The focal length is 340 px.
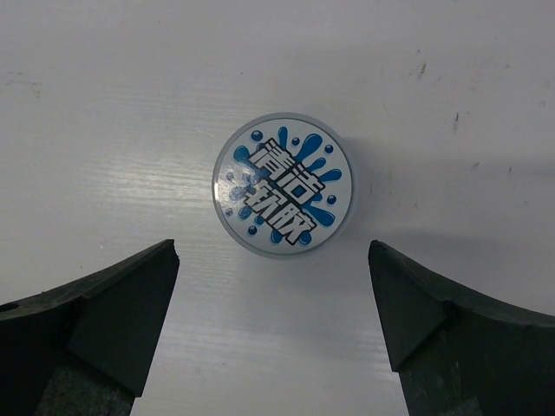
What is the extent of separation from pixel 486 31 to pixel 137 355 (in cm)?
24.4

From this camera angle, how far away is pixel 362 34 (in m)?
0.207

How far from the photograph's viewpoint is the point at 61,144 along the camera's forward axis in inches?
9.02

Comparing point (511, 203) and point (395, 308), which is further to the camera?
point (511, 203)

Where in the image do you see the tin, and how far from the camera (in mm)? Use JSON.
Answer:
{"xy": [283, 185], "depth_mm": 145}

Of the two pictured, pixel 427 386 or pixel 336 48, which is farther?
pixel 336 48

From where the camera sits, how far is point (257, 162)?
0.146 metres

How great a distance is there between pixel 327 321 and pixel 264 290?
0.146 feet

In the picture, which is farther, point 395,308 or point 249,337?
point 249,337

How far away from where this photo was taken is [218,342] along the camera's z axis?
0.223 meters

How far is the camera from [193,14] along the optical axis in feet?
0.713

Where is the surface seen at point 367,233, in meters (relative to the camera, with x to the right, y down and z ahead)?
(0.051, 0.017, 0.211)

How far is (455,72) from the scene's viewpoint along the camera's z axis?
7.96 inches

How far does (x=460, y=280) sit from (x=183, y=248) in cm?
17.5

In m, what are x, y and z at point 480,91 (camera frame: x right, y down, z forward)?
(0.117, -0.068, 0.201)

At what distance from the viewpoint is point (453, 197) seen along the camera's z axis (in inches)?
8.06

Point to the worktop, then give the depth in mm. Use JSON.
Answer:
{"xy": [104, 78], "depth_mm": 225}

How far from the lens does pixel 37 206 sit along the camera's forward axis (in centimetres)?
23.2

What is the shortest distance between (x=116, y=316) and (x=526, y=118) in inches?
9.16
